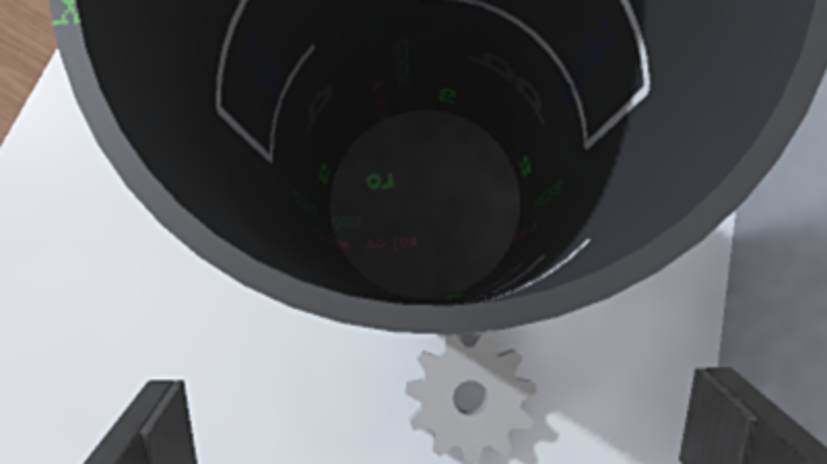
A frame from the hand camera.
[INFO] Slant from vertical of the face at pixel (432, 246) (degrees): 90
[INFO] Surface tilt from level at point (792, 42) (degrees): 90
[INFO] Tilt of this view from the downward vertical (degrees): 8
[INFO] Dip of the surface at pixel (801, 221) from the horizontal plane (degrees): 90
